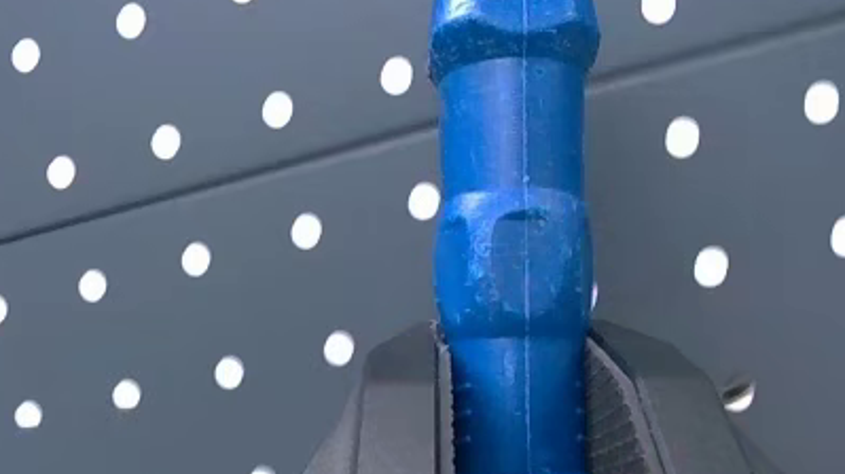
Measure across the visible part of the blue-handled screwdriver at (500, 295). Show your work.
Actual span: about 1.7 cm
Edges: (437, 295), (589, 295)
Apparent span = 589 - 437 = 152 px
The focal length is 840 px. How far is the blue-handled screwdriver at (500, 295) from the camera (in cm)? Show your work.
Depth = focal length * actual span / apparent span = 840 * 1.7 / 152 = 9.4 cm
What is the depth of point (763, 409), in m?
0.144
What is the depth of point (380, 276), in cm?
15.4
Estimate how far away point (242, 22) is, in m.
0.156
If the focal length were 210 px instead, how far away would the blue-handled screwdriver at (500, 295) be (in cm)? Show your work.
Depth = focal length * actual span / apparent span = 210 * 1.7 / 152 = 2.3 cm
